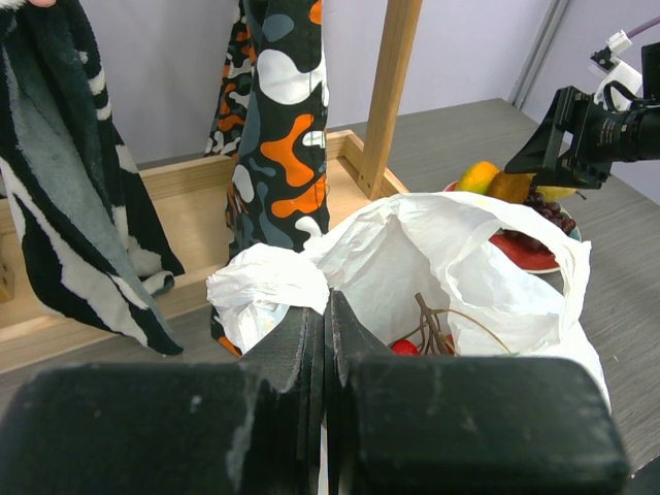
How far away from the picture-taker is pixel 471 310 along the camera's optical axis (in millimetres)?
349

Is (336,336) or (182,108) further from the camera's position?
(182,108)

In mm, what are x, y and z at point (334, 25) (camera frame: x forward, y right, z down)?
(672, 6, -376)

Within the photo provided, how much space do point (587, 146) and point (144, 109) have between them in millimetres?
624

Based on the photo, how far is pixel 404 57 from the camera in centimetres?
48.9

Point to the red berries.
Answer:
(404, 348)

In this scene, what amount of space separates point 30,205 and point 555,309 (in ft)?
1.331

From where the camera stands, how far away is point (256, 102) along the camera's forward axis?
0.252m

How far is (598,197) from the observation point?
0.724 meters

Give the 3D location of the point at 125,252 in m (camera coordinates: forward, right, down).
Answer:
(0.300, -0.154, 0.002)

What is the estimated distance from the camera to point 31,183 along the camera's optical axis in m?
0.212

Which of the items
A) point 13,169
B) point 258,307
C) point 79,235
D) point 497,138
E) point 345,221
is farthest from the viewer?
point 497,138

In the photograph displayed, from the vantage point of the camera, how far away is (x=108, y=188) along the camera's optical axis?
0.916 feet

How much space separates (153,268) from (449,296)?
12.53 inches

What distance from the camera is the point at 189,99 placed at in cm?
65.2

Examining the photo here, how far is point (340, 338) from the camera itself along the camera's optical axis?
0.312 feet

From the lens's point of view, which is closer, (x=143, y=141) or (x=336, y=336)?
(x=336, y=336)

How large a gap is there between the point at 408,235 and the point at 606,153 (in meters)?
0.290
